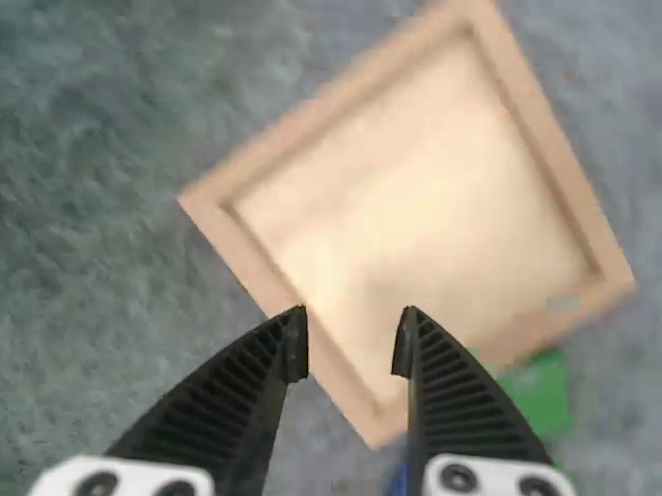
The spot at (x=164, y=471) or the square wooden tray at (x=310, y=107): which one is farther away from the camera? square wooden tray at (x=310, y=107)
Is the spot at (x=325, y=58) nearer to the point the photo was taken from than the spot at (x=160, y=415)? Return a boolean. false
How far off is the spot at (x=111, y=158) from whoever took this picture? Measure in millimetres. 169
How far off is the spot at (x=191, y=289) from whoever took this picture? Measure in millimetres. 183
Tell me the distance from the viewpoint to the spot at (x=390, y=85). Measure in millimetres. 169
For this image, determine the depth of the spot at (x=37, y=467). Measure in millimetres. 194
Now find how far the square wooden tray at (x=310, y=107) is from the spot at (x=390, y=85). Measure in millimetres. 30
